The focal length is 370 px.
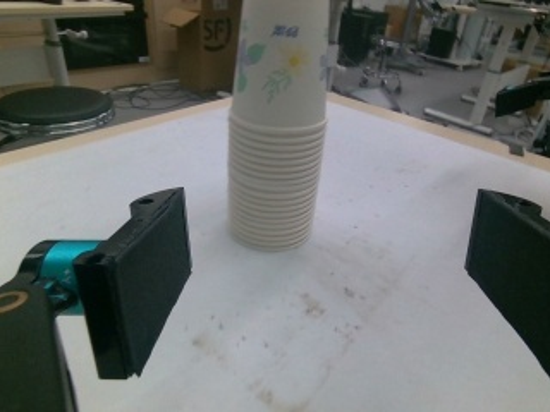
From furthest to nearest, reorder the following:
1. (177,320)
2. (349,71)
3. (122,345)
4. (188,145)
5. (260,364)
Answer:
(349,71)
(188,145)
(177,320)
(260,364)
(122,345)

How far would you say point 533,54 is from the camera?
10.286ft

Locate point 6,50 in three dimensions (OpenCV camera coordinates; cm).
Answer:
(-110.5, -64.1, 158.9)

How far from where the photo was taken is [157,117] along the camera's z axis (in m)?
0.55

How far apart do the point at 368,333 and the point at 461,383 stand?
0.06 metres

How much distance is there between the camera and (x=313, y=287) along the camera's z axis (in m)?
0.27

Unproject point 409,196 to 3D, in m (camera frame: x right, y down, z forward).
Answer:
(0.143, -0.010, 0.386)

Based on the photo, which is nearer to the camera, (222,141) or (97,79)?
(222,141)

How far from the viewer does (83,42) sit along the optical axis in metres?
2.37

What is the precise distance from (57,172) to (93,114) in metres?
0.82

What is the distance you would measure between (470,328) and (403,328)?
4.7 centimetres

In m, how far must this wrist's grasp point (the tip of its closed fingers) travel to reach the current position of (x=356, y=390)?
0.13

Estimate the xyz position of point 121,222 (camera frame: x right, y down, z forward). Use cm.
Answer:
(-12.6, 1.3, 31.5)

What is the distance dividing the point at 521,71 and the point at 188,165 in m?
3.08

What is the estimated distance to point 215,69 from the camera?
8.450 feet

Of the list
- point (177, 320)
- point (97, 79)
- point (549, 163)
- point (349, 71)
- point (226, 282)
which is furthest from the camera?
point (349, 71)

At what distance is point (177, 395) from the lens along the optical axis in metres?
0.19

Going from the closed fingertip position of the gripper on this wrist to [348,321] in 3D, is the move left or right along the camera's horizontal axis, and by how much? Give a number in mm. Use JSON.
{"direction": "right", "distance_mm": 32}

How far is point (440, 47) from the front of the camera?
4.54 metres

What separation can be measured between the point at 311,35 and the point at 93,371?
22.5cm

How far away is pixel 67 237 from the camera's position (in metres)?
0.29

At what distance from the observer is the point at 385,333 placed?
0.23 metres

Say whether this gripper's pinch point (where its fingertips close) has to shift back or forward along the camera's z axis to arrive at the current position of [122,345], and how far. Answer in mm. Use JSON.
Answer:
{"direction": "back", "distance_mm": 41}

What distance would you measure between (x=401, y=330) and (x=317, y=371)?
0.217 feet

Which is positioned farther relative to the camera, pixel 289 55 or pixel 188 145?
pixel 188 145

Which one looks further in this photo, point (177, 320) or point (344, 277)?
point (344, 277)

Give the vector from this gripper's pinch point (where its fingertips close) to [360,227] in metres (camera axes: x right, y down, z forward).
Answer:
(0.061, 0.012, 0.220)
